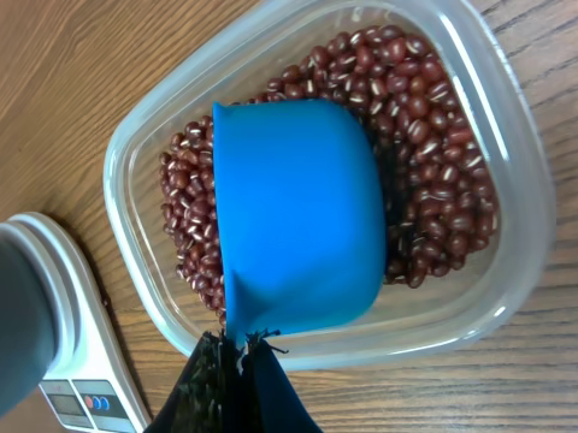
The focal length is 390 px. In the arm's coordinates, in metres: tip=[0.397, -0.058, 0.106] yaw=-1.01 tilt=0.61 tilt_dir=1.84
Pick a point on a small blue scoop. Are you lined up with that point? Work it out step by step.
Small blue scoop: at (300, 212)
Spot straight below the gripper: (278, 326)
Gap right in the picture ≈ -0.001 m
Gap up in the picture ≈ 0.030 m
Picture right, in the arm's axes = (cos(yaw), sin(yaw)) = (cos(-1.01), sin(-1.01)) = (0.532, -0.847)
Picture up, in the arm's axes = (-sin(yaw), cos(yaw)) = (0.847, 0.532)
Move = gap right × picture right + gap up × picture up = -0.001 × (0.532, -0.847) + 0.030 × (0.847, 0.532) = (0.025, 0.017) m
Target = tip + move = (0.397, -0.058) + (0.025, 0.017) = (0.422, -0.041) m
Distance to move = √(0.025² + 0.017²) = 0.030 m
Lined up (within 0.02 m)? 0.030 ≥ 0.02, so no
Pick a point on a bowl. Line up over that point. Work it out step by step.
Bowl: at (423, 320)
Spot straight below the gripper: (278, 326)
Gap right in the picture ≈ 0.032 m
Gap up in the picture ≈ -0.004 m
Picture right, in the arm's axes = (cos(yaw), sin(yaw)) = (cos(-1.01), sin(-1.01)) = (0.532, -0.847)
Picture up, in the arm's axes = (-sin(yaw), cos(yaw)) = (0.847, 0.532)
Move = gap right × picture right + gap up × picture up = 0.032 × (0.532, -0.847) + (-0.004) × (0.847, 0.532) = (0.014, -0.029) m
Target = tip + move = (0.397, -0.058) + (0.014, -0.029) = (0.411, -0.087) m
Distance to move = √(0.014² + (-0.029)²) = 0.032 m
Lined up before the move (within 0.02 m)? 0.032 ≥ 0.02, so no
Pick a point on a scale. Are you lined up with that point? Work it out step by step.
Scale: at (86, 385)
Spot straight below the gripper: (278, 326)
Gap right in the picture ≈ -0.239 m
Gap up in the picture ≈ -0.183 m
Picture right, in the arm's axes = (cos(yaw), sin(yaw)) = (cos(-1.01), sin(-1.01)) = (0.532, -0.847)
Picture up, in the arm's axes = (-sin(yaw), cos(yaw)) = (0.847, 0.532)
Move = gap right × picture right + gap up × picture up = -0.239 × (0.532, -0.847) + (-0.183) × (0.847, 0.532) = (-0.282, 0.105) m
Target = tip + move = (0.397, -0.058) + (-0.282, 0.105) = (0.115, 0.047) m
Distance to move = √((-0.282)² + 0.105²) = 0.301 m
Lined up (within 0.02 m)? 0.301 ≥ 0.02, so no
